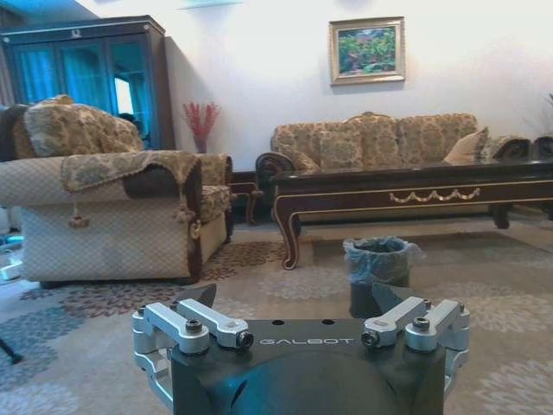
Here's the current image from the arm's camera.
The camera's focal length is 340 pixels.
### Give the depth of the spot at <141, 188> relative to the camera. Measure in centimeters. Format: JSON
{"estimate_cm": 152.5}

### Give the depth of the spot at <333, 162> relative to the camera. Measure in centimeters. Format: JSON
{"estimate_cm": 334.7}

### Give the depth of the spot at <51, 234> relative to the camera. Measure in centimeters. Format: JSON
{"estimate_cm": 170.7}

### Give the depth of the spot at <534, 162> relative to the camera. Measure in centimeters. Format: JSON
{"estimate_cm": 169.6}

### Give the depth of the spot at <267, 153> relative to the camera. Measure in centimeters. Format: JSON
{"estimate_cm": 297.0}

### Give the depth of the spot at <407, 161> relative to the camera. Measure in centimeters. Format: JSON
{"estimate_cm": 326.1}

